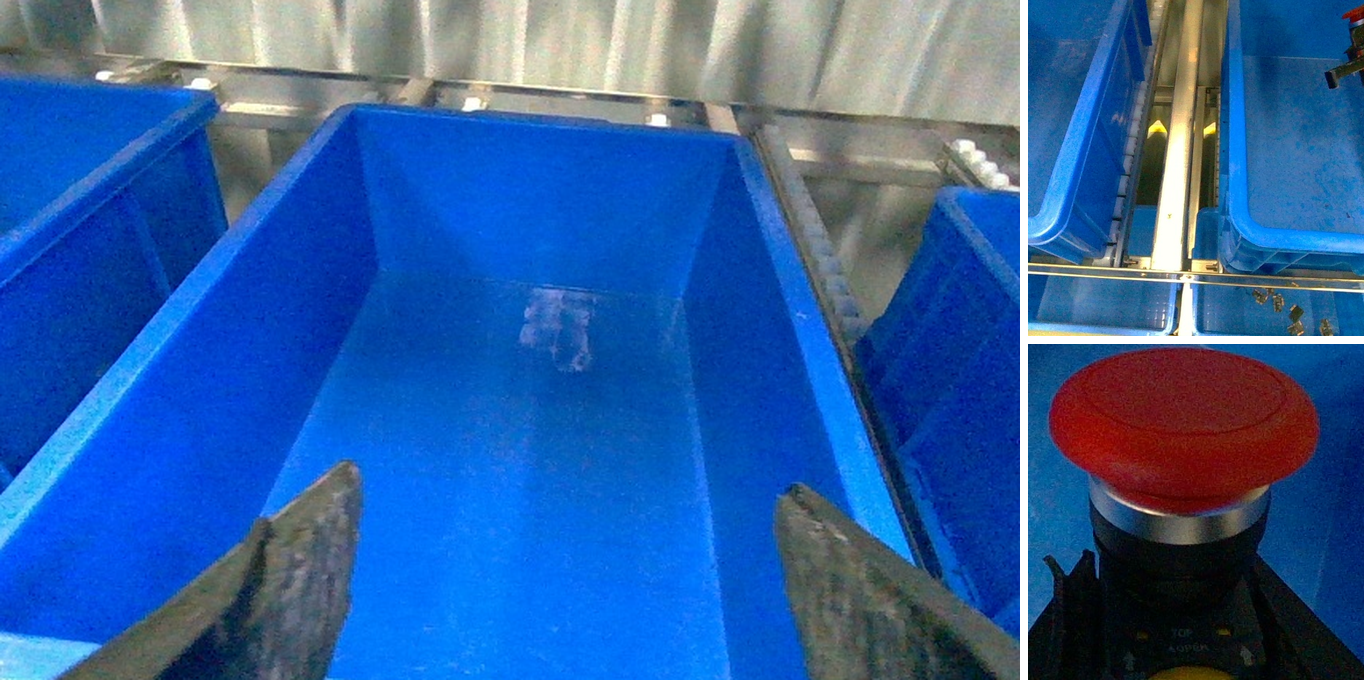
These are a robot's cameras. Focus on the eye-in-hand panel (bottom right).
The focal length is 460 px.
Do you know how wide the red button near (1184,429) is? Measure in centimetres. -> Roughly 4.0 centimetres.
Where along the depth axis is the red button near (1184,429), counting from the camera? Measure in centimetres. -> The red button near (1184,429) sits about 6.4 centimetres away.
